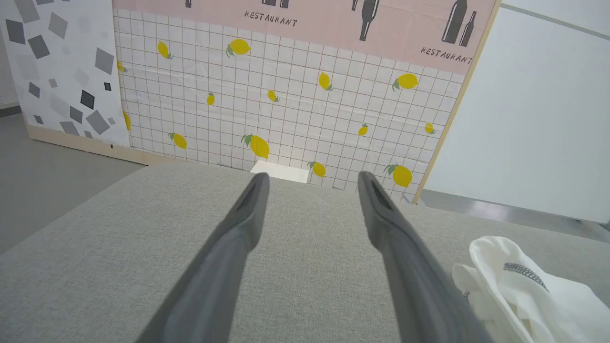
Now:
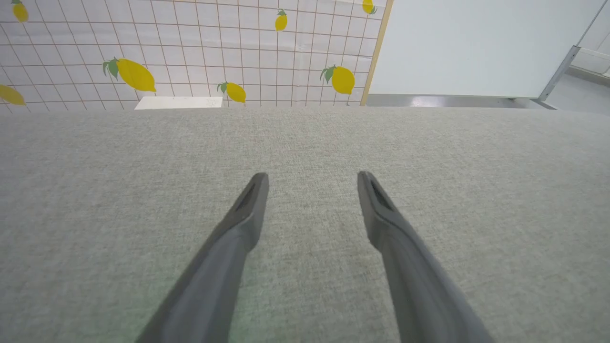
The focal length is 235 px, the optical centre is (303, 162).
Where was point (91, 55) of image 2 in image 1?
[238, 129]
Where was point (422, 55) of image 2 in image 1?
[477, 166]
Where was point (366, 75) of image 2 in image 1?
[422, 175]
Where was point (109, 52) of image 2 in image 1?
[250, 130]
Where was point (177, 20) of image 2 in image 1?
[297, 120]
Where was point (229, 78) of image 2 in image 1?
[318, 159]
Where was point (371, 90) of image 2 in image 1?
[425, 187]
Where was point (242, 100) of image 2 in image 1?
[322, 175]
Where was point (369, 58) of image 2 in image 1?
[425, 163]
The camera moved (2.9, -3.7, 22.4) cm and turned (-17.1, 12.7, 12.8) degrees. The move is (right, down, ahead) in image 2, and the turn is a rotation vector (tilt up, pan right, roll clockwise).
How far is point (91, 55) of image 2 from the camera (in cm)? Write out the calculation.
Same point in image 1: (238, 129)
Lens distortion: too large to triangulate
Depth ≈ 57.5 cm
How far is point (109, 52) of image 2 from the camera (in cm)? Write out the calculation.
Same point in image 1: (250, 130)
Lens distortion: too large to triangulate
Depth ≈ 58.0 cm
